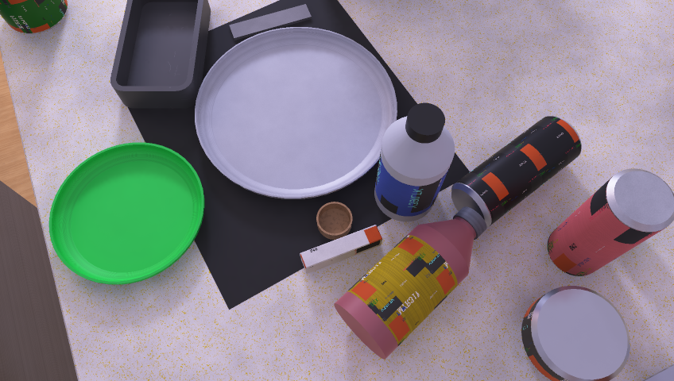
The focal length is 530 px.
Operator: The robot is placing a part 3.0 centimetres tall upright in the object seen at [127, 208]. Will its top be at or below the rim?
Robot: Nope
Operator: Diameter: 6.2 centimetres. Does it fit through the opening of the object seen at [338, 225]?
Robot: Nope
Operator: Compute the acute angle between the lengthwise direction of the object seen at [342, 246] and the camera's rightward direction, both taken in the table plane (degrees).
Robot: 22
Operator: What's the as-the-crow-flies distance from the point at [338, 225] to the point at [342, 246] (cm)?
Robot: 3.4
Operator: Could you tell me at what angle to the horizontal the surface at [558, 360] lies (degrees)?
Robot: 1
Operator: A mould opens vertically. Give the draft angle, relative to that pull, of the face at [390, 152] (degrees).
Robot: 33
